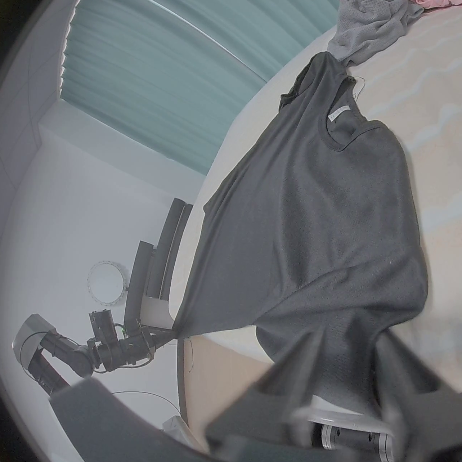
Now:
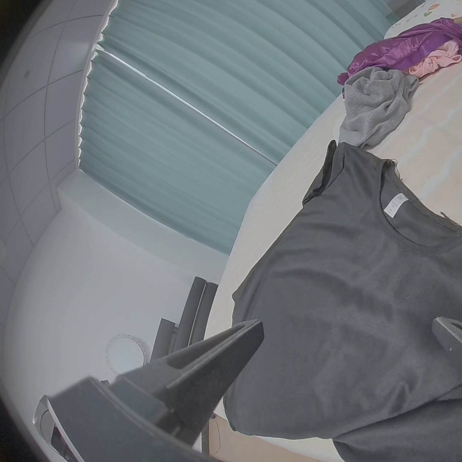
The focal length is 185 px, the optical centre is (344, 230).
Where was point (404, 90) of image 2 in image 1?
[405, 16]
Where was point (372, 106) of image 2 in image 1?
[364, 23]
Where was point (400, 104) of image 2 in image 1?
[394, 26]
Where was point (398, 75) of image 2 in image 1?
[401, 0]
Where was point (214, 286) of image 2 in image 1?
[191, 206]
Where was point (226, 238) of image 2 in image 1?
[207, 159]
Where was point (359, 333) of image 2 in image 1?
[295, 226]
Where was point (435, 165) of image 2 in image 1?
[407, 82]
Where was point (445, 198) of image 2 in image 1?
[406, 109]
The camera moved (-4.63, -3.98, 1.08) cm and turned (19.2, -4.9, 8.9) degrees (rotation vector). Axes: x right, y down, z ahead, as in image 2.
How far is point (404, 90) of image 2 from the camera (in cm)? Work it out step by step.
In image 1: (405, 16)
Lens distortion: too large to triangulate
Depth by eye ≈ 33.1 cm
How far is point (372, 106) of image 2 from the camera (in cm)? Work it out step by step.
In image 1: (364, 23)
Lens distortion: too large to triangulate
Depth by eye ≈ 32.3 cm
